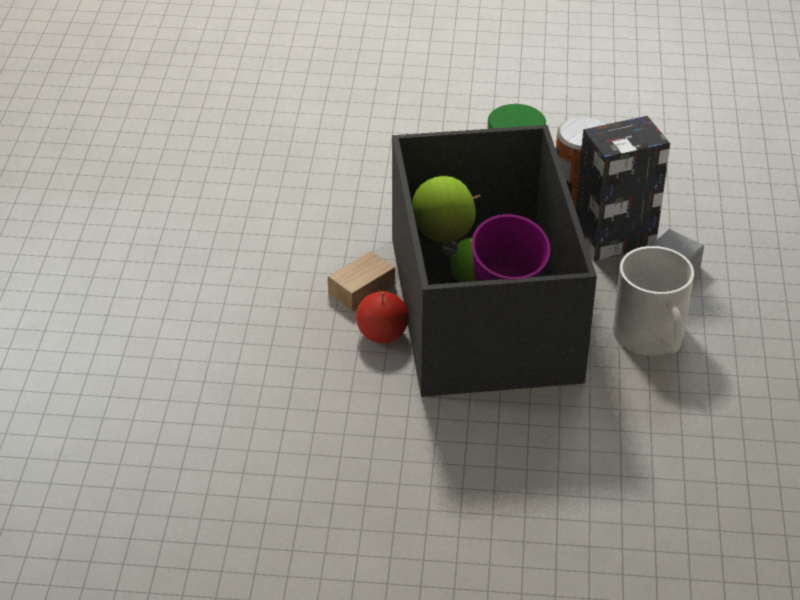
Not the pixel distance, the real one: how far is the block at pixel (361,280) from the box at pixel (621,186)? A rough figure will do. Answer in a sentence.

A string stretched from the block at pixel (361,280) to the box at pixel (621,186) would measure 0.4 metres.

What is the true 3D distance from the mug at pixel (651,311) to the cup at pixel (509,248)? A rough figure will do. Answer in a sentence.

Measured in 3D, the distance from the mug at pixel (651,311) to the cup at pixel (509,248) is 0.2 metres.

need distance the spot at pixel (355,16) to the spot at pixel (393,164)
A rough figure will do. Answer in a sentence.

Measured point to point, the spot at pixel (355,16) and the spot at pixel (393,164) are 0.6 metres apart.

the depth at the block at pixel (361,280)? A rough figure will do. Answer in a sentence.

Relative to the camera, the block at pixel (361,280) sits at a depth of 2.0 metres.

